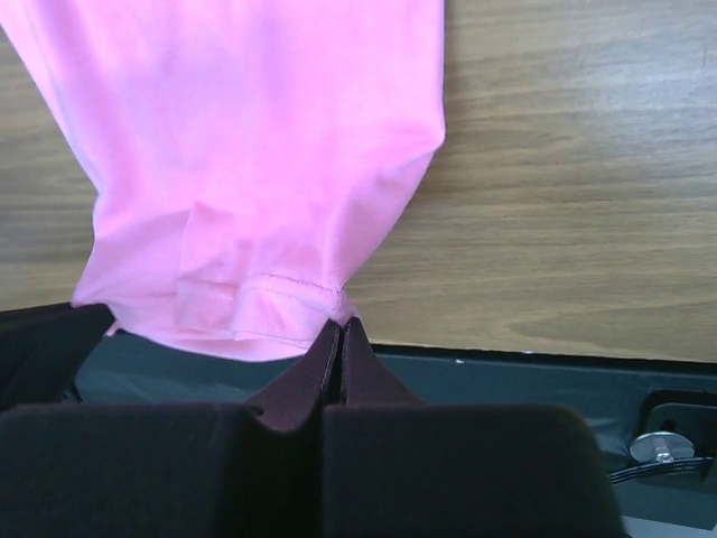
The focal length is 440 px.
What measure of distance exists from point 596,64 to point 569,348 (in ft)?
0.44

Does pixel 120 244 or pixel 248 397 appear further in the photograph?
pixel 248 397

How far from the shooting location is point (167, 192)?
210 millimetres

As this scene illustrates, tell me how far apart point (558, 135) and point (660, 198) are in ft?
0.16

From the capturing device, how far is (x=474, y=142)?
0.17 metres

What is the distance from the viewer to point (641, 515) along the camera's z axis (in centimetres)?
27.6

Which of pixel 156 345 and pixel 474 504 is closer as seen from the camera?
pixel 474 504

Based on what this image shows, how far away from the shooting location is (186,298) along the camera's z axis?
0.706 ft

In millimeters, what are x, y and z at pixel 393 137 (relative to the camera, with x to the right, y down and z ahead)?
(13, -54, 176)

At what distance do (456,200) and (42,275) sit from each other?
0.28 meters

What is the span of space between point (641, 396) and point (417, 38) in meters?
0.21

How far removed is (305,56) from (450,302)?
13.0 centimetres

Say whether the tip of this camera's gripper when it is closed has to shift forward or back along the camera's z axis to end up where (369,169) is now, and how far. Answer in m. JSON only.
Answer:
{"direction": "forward", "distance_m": 0.030}

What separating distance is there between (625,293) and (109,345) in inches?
12.97

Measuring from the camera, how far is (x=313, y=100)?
17.9 cm

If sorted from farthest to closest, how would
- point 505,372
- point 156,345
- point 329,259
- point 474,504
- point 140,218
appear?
point 156,345 > point 505,372 > point 140,218 > point 329,259 > point 474,504

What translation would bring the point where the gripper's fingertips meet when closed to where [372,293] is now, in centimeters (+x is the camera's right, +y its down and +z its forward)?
(1.2, -0.8, 8.2)

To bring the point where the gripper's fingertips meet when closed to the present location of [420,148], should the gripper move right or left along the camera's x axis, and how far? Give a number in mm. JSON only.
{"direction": "right", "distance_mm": 29}

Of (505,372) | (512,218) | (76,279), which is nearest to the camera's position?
(512,218)

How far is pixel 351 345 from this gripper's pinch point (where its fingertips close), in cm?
3.2

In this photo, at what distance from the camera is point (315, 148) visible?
0.19 metres

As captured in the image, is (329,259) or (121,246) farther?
(121,246)

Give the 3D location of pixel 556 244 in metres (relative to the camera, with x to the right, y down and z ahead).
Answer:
(0.085, -0.012, 0.191)

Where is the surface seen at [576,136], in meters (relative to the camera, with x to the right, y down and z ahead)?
(0.081, -0.051, 0.165)

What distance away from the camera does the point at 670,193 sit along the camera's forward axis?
0.17m

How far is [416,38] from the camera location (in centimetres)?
15.7

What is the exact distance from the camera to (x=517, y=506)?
2.9cm
